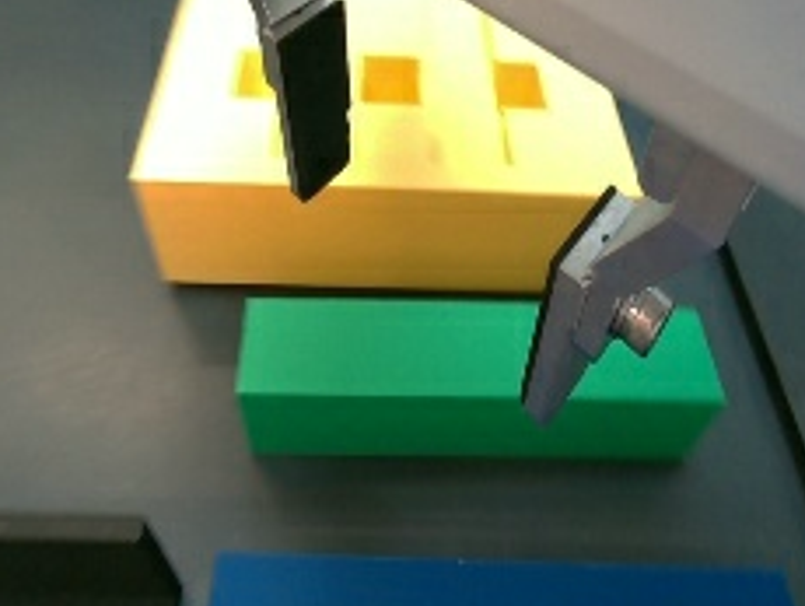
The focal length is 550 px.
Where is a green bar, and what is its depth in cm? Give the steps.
Position in the image: (316, 376)
Endpoints: (239, 375), (715, 381)
Size in pixels = √((715 − 239)² + (381 − 375)²) = 476 px
Physical size ≈ 19.6 cm
Depth = focal length × physical size / size in pixels = 550 × 19.6 / 476 = 22.6 cm
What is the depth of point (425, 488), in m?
0.239
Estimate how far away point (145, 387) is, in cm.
25.3
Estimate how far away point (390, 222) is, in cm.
25.4
